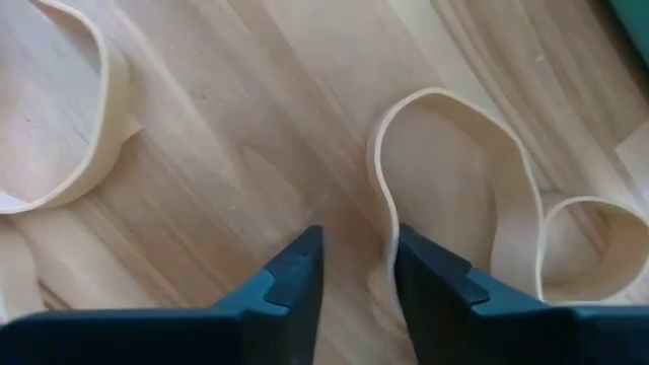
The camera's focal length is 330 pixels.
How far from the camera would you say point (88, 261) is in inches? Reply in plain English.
Estimated at 3.8 inches.

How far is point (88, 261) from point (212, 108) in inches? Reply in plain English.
approx 2.3 inches

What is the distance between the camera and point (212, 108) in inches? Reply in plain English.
It's about 4.0 inches away.

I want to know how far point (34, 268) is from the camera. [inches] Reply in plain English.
It's 3.7 inches away.

